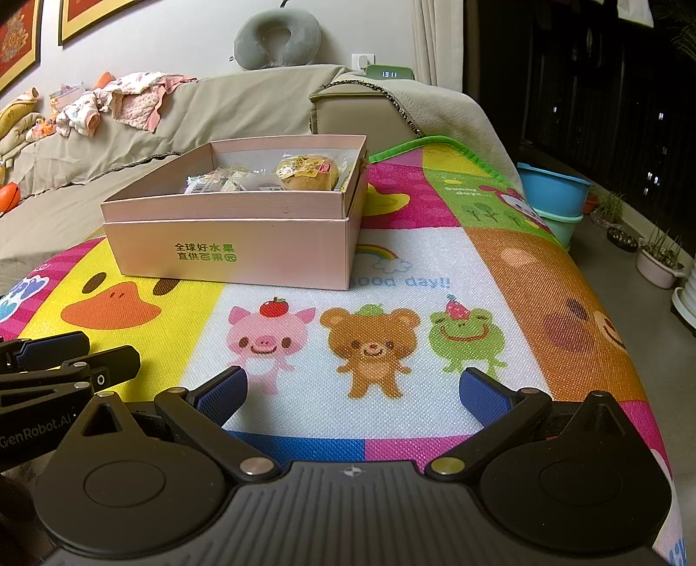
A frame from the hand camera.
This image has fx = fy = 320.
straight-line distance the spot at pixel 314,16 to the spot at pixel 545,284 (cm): 125
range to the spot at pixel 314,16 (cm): 87
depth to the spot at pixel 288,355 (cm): 17
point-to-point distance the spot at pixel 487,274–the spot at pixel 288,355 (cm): 15
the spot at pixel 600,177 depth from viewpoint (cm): 186
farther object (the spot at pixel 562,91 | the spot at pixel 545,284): spot at pixel 562,91
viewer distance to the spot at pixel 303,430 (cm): 13
